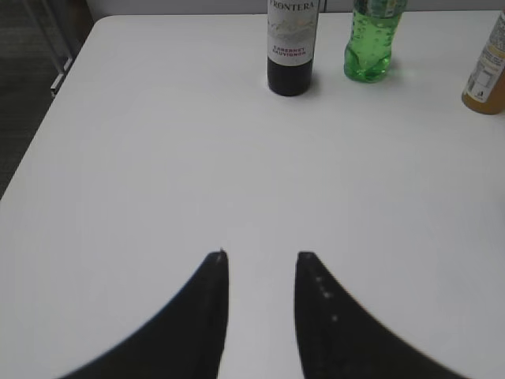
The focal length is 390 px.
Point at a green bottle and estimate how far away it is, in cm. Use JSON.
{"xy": [371, 43], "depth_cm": 53.8}
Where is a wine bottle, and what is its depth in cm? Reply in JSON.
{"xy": [291, 43], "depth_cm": 50.1}
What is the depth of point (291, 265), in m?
0.387
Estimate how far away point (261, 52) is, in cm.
63.8
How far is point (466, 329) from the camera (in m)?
0.340
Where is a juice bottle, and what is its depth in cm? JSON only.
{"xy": [488, 66], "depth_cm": 48.2}
